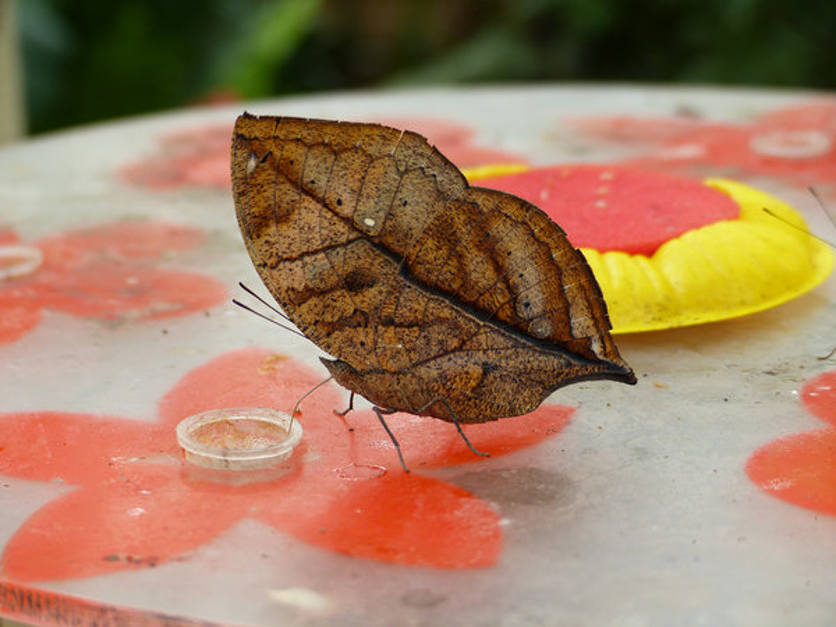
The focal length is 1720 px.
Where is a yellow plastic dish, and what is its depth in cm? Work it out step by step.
Position in the image: (707, 265)
Endpoints: (470, 179), (832, 259)
Size in the image = √((832 − 470)² + (259 − 179)²) = 371 px
Real size ≈ 7.4 cm
Distance from the camera = focal length × real size ÷ size in the image = 1720 × 7.4 ÷ 371 = 34.3 cm
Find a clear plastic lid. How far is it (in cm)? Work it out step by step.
Position in the image: (238, 438)
Endpoints: (177, 439), (301, 436)
Size in the image = √((301 − 177)² + (439 − 436)²) = 124 px
Real size ≈ 2.1 cm
Distance from the camera = focal length × real size ÷ size in the image = 1720 × 2.1 ÷ 124 = 29.1 cm
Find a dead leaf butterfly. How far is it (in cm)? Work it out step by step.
Position in the image: (415, 272)
Endpoints: (234, 155), (633, 381)
Size in the image = √((633 − 234)² + (381 − 155)²) = 459 px
Real size ≈ 7.4 cm
Distance from the camera = focal length × real size ÷ size in the image = 1720 × 7.4 ÷ 459 = 27.7 cm
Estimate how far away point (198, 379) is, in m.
0.32
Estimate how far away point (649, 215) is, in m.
0.36
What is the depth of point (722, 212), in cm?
36.4
